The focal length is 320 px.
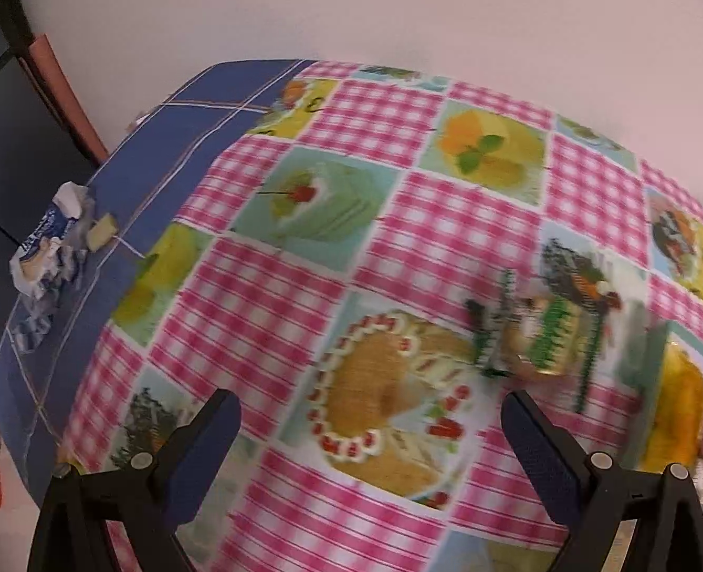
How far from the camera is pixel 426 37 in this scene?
0.30m

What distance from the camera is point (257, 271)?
0.801 ft

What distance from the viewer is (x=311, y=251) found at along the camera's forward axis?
0.813 feet

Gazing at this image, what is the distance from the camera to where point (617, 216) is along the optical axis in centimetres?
23.0

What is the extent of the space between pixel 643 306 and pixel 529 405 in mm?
220

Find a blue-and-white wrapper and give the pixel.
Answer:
[50,251]

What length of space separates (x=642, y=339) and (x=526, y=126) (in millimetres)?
244

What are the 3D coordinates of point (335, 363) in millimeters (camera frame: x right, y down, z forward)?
(-11, 51, 207)

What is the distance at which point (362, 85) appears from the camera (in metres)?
0.33

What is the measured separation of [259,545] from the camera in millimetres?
155

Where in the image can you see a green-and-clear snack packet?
[538,340]

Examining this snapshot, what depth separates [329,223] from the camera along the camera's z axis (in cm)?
25.8

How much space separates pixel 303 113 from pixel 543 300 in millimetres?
318

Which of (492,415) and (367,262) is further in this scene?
(367,262)

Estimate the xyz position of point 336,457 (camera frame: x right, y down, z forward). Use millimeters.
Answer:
(-10, 106, 180)

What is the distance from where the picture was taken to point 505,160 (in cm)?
26.7

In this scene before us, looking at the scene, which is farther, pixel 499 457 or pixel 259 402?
pixel 259 402

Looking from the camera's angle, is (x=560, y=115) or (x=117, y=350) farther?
(x=560, y=115)

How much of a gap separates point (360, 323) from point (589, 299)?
18.2 centimetres
